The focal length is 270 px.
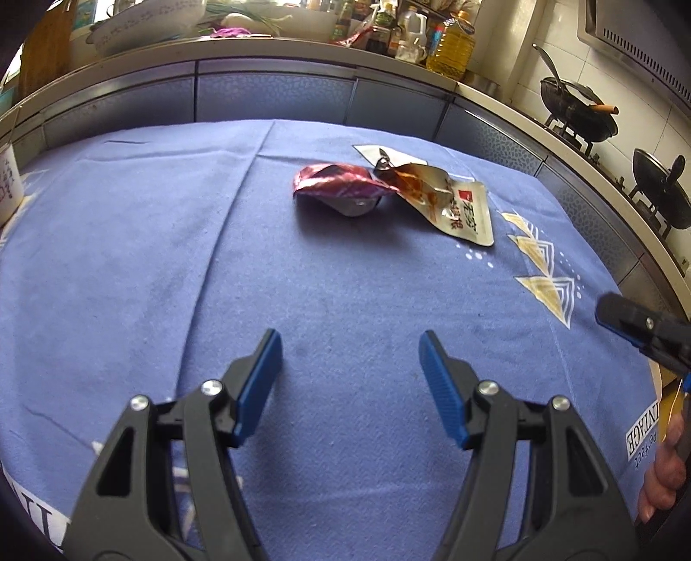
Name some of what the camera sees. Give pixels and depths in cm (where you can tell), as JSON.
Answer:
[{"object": "torn silver snack pouch", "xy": [449, 202], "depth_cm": 22.7}, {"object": "counter", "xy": [276, 64], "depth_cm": 42.1}, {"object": "blue tablecloth", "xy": [172, 258], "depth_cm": 13.8}, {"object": "oil jug", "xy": [451, 47]}, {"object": "crumpled purple-red wrapper", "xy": [334, 185], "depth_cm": 17.5}]

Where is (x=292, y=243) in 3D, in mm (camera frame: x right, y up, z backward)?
(-37, 19, -169)

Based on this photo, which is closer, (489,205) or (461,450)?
(461,450)

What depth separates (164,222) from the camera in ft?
0.51

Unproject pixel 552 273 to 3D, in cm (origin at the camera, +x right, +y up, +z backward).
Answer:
(20.4, -0.1, -21.2)

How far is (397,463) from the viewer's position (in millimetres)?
99

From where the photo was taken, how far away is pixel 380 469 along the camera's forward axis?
9.7cm

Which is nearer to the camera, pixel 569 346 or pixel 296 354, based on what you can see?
pixel 296 354

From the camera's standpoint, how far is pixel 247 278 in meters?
0.14

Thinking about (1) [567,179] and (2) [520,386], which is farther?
(1) [567,179]

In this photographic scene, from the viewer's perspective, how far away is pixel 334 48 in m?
0.44

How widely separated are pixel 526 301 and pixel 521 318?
22 millimetres

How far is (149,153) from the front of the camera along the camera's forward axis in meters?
0.21

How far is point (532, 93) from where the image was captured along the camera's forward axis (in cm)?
79.1

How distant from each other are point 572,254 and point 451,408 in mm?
310

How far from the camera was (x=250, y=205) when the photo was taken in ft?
0.60

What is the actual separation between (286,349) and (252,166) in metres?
0.17

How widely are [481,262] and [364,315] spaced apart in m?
0.12
